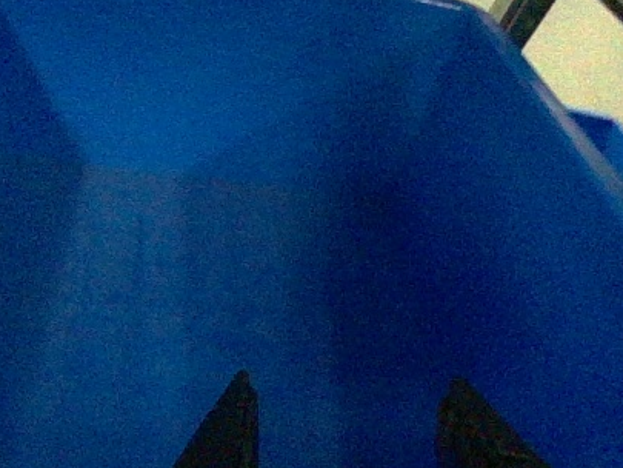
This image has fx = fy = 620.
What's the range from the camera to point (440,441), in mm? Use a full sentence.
The range from the camera to point (440,441) is 100 millimetres.
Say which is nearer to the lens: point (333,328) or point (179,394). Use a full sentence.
Between point (333,328) and point (179,394), the one more in the foreground is point (179,394).
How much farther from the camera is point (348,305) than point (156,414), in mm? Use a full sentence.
With point (156,414) set to zero depth, point (348,305) sits at 97 millimetres.
